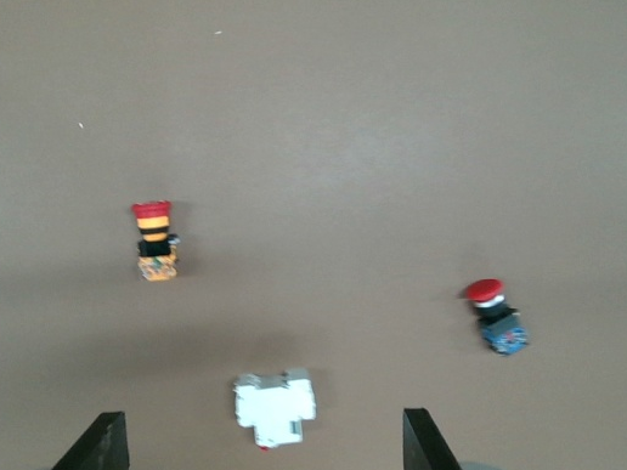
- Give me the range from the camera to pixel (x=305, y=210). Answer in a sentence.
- It's about 495 millimeters away.
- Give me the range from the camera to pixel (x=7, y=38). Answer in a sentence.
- It's about 450 millimeters away.
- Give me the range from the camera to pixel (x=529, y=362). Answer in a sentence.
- It's about 535 millimeters away.
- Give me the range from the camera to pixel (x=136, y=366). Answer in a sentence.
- It's about 488 millimeters away.
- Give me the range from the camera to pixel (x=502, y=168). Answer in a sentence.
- It's about 514 millimeters away.
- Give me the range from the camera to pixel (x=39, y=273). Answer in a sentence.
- It's about 470 millimeters away.
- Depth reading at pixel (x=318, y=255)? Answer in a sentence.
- I'd estimate 500 millimeters.
